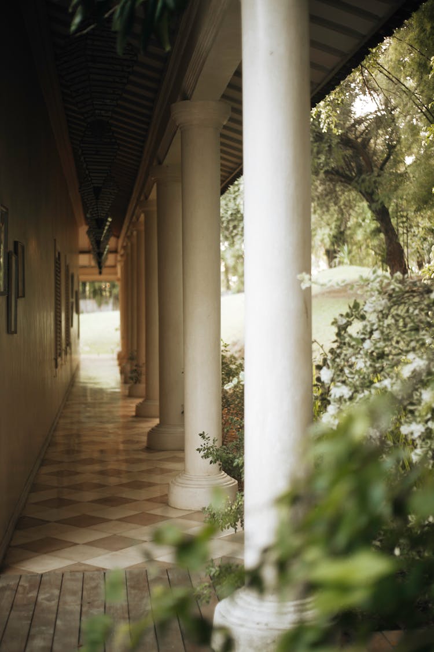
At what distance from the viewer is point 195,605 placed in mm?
3598

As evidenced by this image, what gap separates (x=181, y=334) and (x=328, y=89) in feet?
10.4

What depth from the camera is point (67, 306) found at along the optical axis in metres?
13.4

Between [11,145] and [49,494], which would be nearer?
[11,145]

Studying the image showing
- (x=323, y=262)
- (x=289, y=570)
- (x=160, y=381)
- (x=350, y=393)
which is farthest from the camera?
(x=323, y=262)

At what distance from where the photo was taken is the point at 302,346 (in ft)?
9.89

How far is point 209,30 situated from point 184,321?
2.19 meters

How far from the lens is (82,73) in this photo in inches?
204

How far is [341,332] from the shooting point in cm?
296

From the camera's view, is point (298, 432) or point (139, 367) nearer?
point (298, 432)

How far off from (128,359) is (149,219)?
183 inches

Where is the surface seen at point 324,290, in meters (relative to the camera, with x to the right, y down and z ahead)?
(2.92, -0.96, 19.48)

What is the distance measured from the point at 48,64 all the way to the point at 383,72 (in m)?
6.63

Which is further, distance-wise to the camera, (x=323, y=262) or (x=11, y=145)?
(x=323, y=262)

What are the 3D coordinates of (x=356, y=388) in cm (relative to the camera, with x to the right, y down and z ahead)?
(55, 24, 281)

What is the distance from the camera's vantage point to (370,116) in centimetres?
1313

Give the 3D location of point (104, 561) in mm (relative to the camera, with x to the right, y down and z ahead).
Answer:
(-686, 1436, 4367)

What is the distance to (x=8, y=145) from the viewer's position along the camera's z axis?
4.99m

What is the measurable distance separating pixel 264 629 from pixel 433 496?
2.22 meters

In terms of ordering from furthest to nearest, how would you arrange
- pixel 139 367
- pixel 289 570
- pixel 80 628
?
pixel 139 367, pixel 80 628, pixel 289 570

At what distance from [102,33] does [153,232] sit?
5.81 metres

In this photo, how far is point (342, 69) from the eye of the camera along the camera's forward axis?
18.4 ft

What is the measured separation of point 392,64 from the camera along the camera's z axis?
466 inches
